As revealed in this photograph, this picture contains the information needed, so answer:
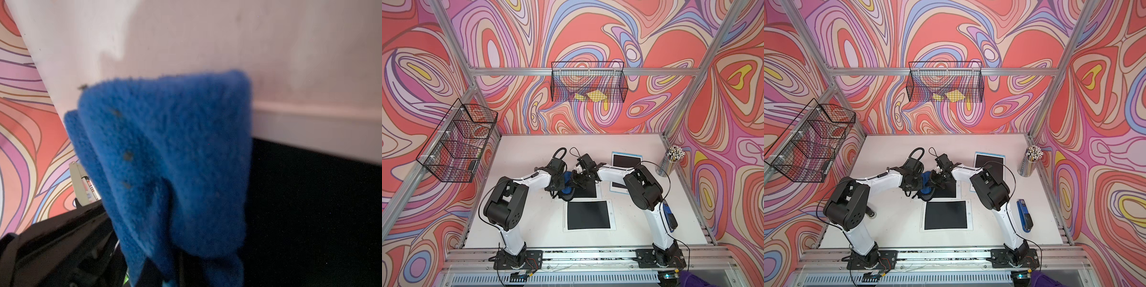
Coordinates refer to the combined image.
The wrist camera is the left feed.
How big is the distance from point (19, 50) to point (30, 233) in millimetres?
467

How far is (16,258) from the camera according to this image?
0.092 meters

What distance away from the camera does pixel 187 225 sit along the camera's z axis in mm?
70

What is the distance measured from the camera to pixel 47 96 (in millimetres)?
404

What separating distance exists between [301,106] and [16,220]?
0.679 meters

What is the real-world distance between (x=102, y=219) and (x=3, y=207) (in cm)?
53.3

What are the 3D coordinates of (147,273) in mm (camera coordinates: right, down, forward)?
(-17, 46, 60)

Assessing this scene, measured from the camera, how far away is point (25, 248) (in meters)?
0.100

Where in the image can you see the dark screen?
[326, 211]

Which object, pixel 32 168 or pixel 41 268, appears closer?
pixel 41 268

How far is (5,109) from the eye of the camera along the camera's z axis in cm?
35.6

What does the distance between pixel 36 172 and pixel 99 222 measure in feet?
1.612

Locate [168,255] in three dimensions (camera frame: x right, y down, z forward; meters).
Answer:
(-0.010, 0.047, 0.071)

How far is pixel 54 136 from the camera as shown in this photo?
0.434m

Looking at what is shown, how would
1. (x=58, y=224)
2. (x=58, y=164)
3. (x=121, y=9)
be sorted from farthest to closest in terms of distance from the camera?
(x=58, y=164), (x=58, y=224), (x=121, y=9)

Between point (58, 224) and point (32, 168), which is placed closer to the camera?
point (58, 224)

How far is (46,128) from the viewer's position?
1.369ft

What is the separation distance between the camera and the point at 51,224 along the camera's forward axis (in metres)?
0.112

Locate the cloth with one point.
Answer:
(173,154)
